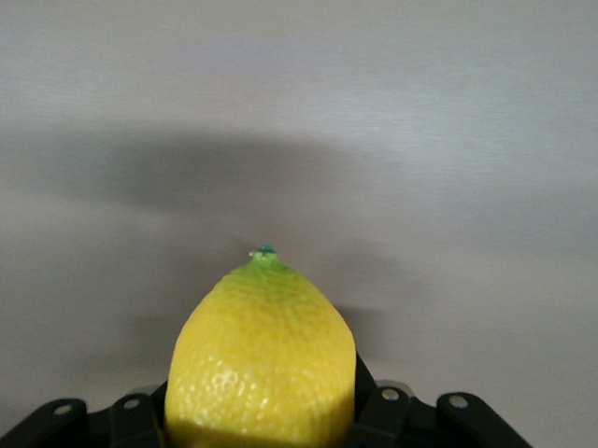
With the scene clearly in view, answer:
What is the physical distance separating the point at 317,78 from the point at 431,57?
0.049 m

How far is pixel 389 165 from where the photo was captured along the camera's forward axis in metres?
0.162

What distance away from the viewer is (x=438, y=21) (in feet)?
0.490

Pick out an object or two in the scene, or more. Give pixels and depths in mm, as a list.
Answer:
- lemon (263, 358): 94 mm

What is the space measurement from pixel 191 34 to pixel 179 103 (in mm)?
29

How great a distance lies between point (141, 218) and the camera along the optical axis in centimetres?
17.2

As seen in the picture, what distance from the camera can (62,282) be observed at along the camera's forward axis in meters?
0.181

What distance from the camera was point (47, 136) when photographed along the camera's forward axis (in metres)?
0.165

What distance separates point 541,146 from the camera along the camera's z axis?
15.8cm

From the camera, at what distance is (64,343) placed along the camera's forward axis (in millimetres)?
188

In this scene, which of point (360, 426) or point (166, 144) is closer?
point (360, 426)

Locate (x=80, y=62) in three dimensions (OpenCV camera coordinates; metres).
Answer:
(-0.097, -0.072, 0.158)

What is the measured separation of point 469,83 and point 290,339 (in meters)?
0.131

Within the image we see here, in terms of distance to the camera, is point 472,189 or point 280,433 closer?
point 280,433

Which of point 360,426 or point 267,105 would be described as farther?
point 267,105

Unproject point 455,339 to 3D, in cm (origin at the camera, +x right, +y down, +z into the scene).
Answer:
(7.7, 5.7, 17.9)

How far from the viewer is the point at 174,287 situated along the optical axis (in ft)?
0.587

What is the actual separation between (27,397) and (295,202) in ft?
0.599
